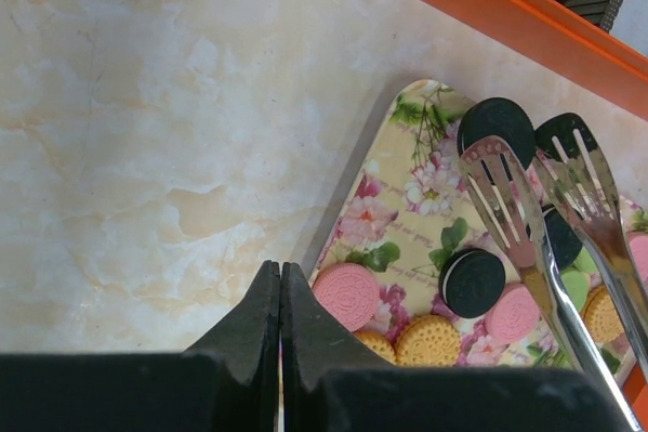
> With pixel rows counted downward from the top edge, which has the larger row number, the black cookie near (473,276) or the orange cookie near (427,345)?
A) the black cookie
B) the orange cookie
B
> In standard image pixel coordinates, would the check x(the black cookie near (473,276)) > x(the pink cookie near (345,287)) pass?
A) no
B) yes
B
